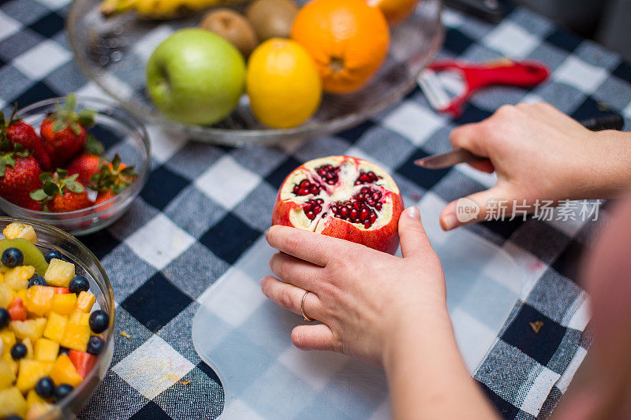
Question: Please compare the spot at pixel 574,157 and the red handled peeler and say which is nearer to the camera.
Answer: spot at pixel 574,157

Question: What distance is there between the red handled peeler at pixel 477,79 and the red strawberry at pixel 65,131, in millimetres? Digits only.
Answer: 352

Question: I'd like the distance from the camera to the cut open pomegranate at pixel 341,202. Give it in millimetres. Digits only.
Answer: 451

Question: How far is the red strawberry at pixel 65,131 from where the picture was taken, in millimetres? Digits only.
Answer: 464

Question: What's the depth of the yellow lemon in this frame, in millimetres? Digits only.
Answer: 508

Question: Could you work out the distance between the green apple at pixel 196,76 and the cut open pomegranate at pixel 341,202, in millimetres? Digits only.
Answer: 156

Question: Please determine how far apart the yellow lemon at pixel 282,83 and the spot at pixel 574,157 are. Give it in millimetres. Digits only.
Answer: 219

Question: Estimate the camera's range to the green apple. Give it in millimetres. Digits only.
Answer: 505

